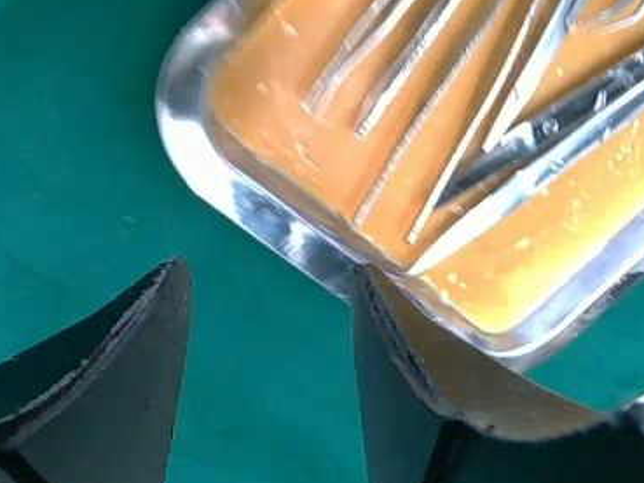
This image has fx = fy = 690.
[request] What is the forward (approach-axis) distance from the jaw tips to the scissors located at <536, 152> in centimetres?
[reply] About 7.2 centimetres along the axis.
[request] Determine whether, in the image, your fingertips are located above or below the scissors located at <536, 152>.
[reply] In the image, the fingertips are below the scissors located at <536, 152>.
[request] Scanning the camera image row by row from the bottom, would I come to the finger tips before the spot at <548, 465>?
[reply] No.
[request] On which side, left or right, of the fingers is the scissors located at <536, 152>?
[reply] Right, judging by the image.
